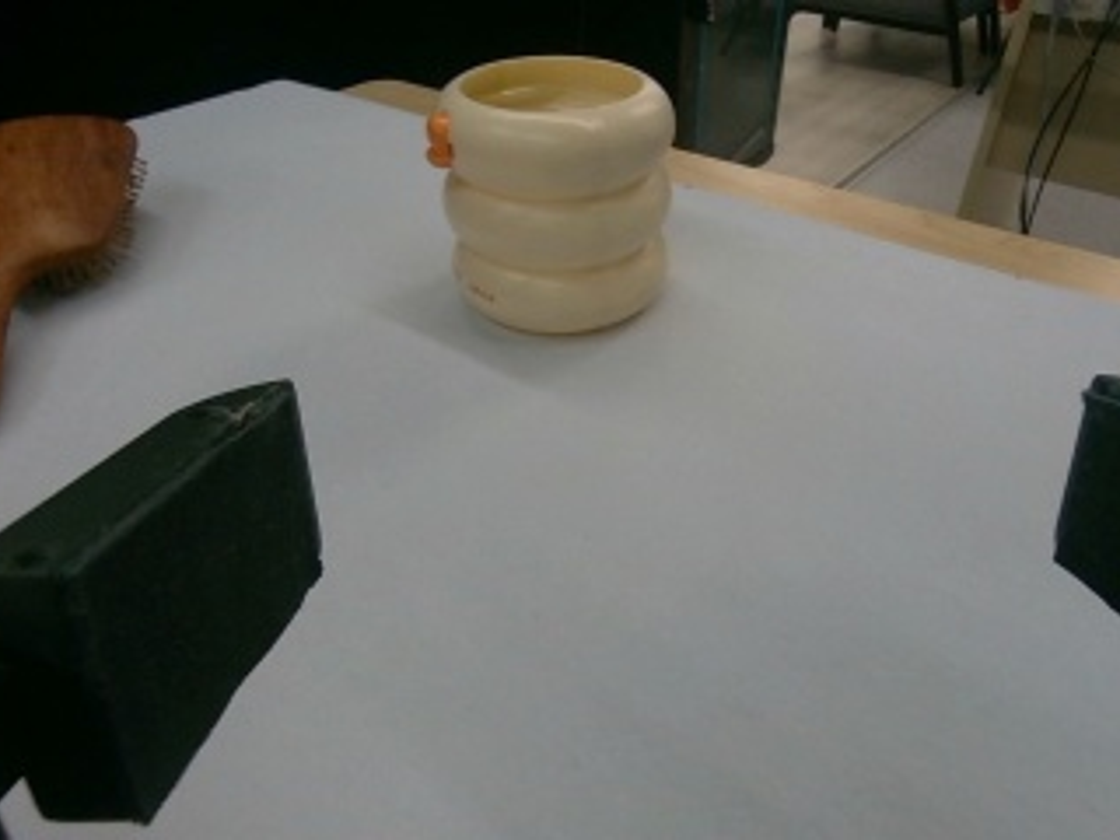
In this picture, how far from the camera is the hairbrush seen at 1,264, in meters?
About 0.334 meters.
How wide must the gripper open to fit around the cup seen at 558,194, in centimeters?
About 9.7 centimeters.
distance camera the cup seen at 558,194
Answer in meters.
About 0.304 meters.
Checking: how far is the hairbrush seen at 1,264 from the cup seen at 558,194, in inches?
About 9.9 inches.
